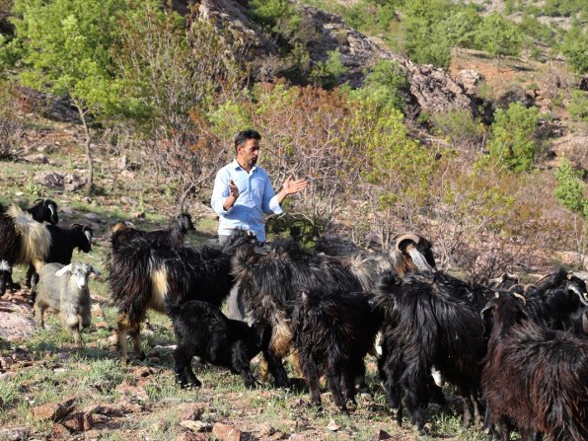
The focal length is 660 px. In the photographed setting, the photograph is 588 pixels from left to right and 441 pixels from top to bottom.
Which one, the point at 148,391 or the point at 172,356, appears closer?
the point at 148,391

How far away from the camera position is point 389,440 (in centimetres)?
493

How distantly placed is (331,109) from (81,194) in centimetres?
755

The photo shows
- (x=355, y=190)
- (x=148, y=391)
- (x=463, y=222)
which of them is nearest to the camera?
(x=148, y=391)

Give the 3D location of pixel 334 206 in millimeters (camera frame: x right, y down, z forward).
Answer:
(1119, -377, 18126)

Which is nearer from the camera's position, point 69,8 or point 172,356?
point 172,356

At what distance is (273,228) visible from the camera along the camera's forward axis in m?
17.5

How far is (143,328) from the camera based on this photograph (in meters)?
7.96

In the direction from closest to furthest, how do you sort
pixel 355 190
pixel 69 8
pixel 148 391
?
pixel 148 391 < pixel 355 190 < pixel 69 8

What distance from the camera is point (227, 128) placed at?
57.5ft

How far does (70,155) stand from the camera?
72.9ft

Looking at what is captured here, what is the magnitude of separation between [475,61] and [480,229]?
53.2 meters

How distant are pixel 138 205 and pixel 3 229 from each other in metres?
9.44

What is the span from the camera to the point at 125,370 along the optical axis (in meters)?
5.98

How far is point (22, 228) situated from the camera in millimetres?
8686

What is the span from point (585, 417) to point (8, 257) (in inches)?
279

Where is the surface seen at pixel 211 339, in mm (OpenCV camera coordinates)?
(-715, 1036, 5773)

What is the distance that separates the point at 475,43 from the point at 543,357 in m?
71.0

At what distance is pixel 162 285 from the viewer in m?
6.24

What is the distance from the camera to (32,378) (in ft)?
17.9

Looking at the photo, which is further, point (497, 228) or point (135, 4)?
point (135, 4)

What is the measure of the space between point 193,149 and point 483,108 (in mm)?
40314

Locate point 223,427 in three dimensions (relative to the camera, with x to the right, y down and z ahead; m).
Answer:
(-0.48, 1.40, 4.49)
